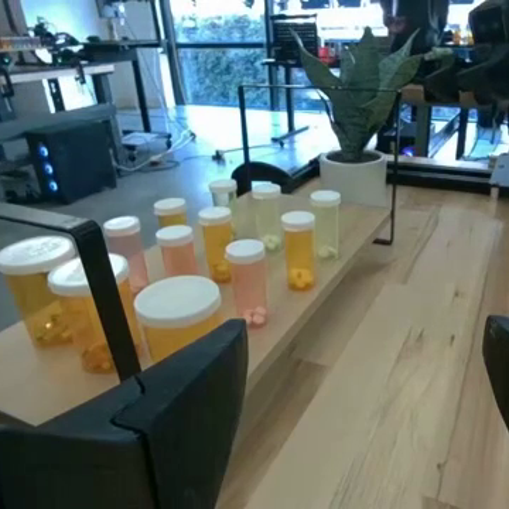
Taking depth into account, the pink bottle located at <245, 253> and the white cap located at <180, 301> are 7 cm apart.
The range from the camera to the pink bottle located at <245, 253> is 31 cm.
